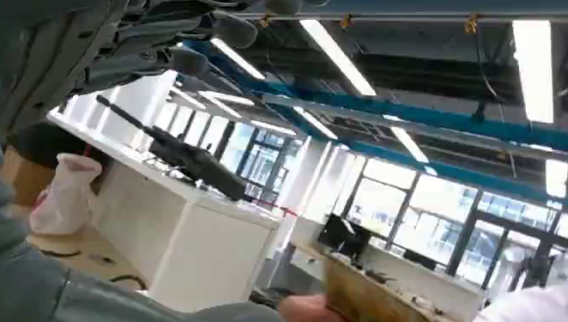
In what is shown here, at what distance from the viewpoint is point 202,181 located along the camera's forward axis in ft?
2.029

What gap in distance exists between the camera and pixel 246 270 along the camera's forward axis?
0.602 m

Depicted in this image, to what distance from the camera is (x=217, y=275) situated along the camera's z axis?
1.849 feet

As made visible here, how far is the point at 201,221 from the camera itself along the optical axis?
527 mm

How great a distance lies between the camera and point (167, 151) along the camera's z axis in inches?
25.37
